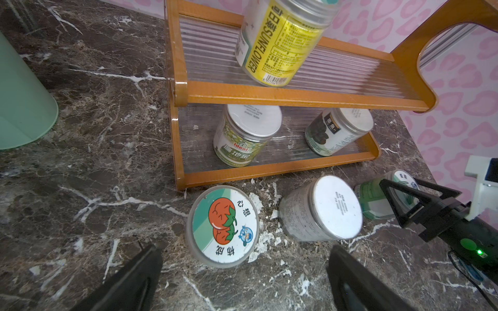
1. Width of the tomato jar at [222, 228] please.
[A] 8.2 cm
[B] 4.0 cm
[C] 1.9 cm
A
